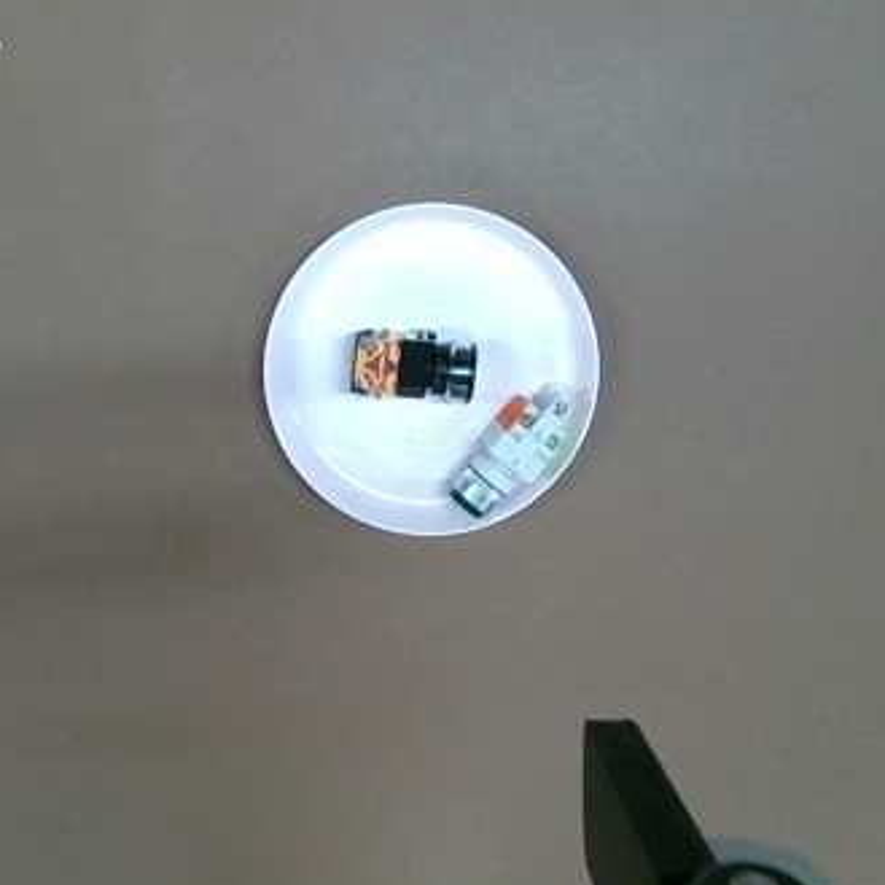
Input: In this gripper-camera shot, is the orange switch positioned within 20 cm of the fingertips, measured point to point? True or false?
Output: False.
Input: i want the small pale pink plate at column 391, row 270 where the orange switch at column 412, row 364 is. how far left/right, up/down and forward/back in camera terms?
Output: 1.1 cm right / 5.2 cm down / 1.7 cm back.
